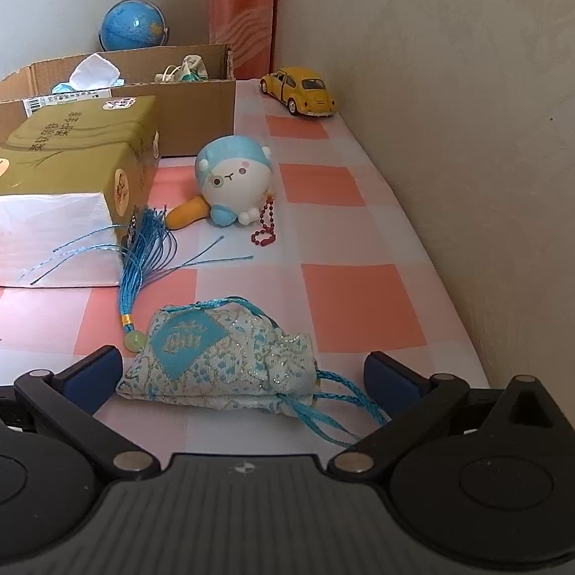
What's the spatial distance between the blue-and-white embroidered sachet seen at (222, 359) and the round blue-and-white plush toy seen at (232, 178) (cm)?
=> 11.0 cm
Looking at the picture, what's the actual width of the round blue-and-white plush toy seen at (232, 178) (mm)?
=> 43 mm
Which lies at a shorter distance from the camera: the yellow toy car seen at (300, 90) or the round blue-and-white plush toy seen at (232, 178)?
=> the round blue-and-white plush toy
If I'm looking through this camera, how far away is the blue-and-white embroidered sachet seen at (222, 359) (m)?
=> 0.129 m
